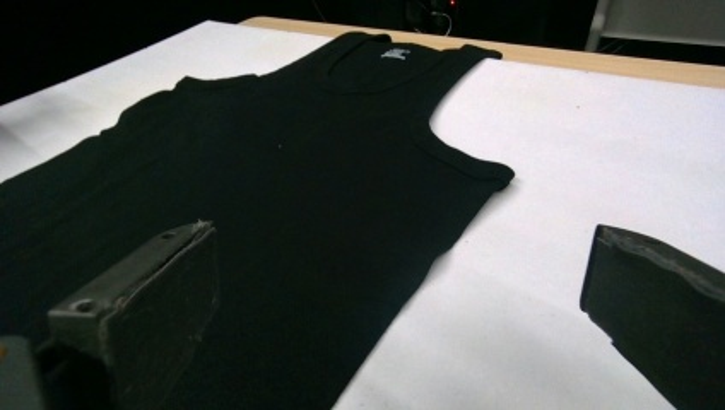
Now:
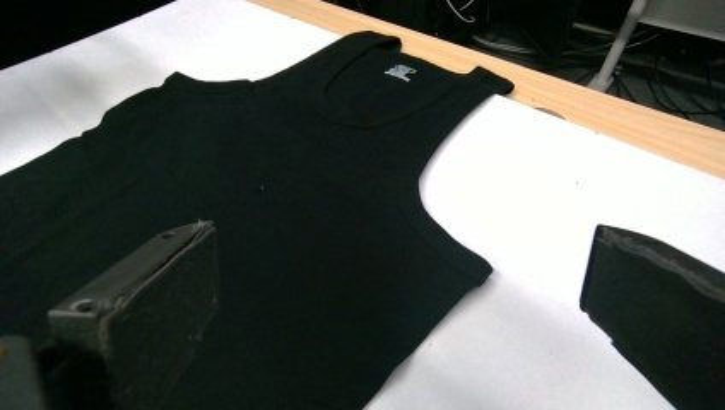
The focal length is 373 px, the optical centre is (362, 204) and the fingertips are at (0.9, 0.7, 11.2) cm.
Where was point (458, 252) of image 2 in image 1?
[477, 165]
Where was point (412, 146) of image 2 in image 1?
[418, 100]
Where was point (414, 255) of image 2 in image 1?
[435, 174]
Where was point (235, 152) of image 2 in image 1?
[249, 125]
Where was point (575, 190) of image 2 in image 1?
[577, 111]
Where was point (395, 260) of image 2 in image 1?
[418, 180]
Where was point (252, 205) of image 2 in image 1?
[271, 160]
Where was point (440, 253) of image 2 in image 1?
[460, 169]
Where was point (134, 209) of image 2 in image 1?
[155, 178]
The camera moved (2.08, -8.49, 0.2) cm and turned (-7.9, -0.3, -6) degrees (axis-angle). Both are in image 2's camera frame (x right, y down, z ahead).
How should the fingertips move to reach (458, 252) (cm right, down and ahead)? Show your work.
In image 1: (477, 165)
Lens distortion: small
Corrected for the turn = (477, 165) rotated by (7.9, 0.3, 6) degrees = (488, 125)
Shift in y = 125 − 252 = -127 px
Pixels from centre = 125 − 204 = -79 px
Depth = (focal length × move down − pixels from centre × move ahead) / shift = (373 × (-8.49) − (-79) × 0.2) / (-127) = (-3166.77 − (-15.8)) / (-127) = -3150.97 / (-127) = 24.8 cm
Right of the camera = (x − centre x) × depth / focal length = (458 − 362) × 24.8 / 373 = 6.4 cm
Down from the camera = (y − centre y) × depth / focal length = (252 − 204) × 24.8 / 373 = 3.2 cm
Offset = (right, down, depth) − fingertips = (6.4, 3.2, 24.8) − (0.9, 0.7, 11.2) = (5.5, 2.5, 13.6) cm
Is that point where the fingertips would close? no
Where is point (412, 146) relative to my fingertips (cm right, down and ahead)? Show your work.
In image 1: (418, 100)
Lens distortion: small
Corrected for the turn = (418, 100) rotated by (7.9, 0.3, 6) degrees = (437, 49)
Shift in y = 49 − 146 = -97 px
Pixels from centre = 49 − 204 = -155 px
Depth = (focal length × move down − pixels from centre × move ahead) / shift = (373 × (-8.49) − (-155) × 0.2) / (-97) = (-3166.77 − (-31)) / (-97) = -3135.77 / (-97) = 32.3 cm
Right of the camera = (x − centre x) × depth / focal length = (412 − 362) × 32.3 / 373 = 4.3 cm
Down from the camera = (y − centre y) × depth / focal length = (146 − 204) × 32.3 / 373 = -5.0 cm
Offset = (right, down, depth) − fingertips = (4.3, -5.0, 32.3) − (0.9, 0.7, 11.2) = (3.4, -5.7, 21.1) cm
Is that point where the fingertips would close? no
